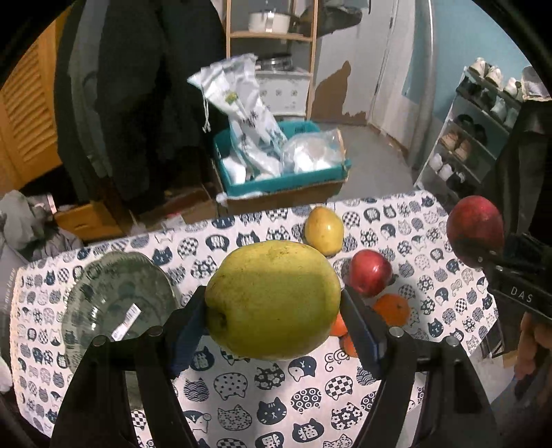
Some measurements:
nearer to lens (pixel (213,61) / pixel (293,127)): pixel (213,61)
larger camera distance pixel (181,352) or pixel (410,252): pixel (410,252)
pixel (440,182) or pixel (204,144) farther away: pixel (440,182)
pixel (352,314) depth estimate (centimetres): 9.0
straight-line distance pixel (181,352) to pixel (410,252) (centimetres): 44.7
